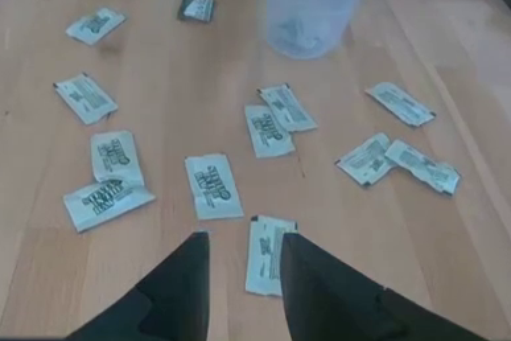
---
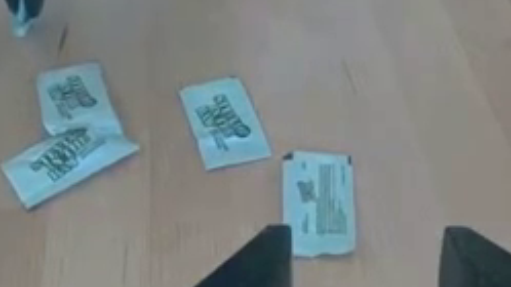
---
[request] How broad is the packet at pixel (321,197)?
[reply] 3.4 cm
